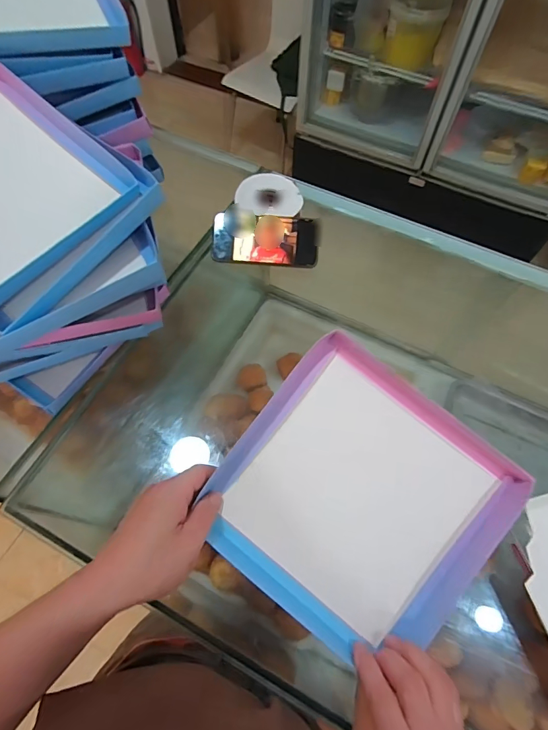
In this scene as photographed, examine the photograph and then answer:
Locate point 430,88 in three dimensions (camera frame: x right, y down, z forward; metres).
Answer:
(0.565, -1.002, 1.454)

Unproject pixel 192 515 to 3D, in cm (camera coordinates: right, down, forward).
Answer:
(-7.1, 13.1, 35.0)

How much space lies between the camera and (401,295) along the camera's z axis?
1537mm

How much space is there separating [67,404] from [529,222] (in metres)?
1.814

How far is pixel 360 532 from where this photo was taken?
0.399 meters

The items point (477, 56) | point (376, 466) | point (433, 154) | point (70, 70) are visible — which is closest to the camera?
point (376, 466)

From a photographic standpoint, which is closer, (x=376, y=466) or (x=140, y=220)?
(x=376, y=466)

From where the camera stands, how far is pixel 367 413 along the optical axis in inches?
16.02

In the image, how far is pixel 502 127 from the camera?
1.612 meters

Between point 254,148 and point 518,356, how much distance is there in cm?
179.5

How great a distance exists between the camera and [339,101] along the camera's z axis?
1.767m

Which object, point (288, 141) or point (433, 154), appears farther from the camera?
point (288, 141)

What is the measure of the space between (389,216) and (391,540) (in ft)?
1.621

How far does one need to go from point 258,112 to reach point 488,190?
4.503ft

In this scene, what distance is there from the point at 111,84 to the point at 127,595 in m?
0.590

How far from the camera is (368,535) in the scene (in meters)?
0.398

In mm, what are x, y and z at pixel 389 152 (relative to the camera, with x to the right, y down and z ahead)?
(484, -889, 1680)

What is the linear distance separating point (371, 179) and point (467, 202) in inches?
16.37

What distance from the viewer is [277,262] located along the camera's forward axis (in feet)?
1.998

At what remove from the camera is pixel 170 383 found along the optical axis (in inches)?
33.56

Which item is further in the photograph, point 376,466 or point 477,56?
point 477,56

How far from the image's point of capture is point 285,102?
180.8 centimetres

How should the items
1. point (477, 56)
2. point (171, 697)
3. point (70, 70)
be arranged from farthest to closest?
point (477, 56), point (70, 70), point (171, 697)
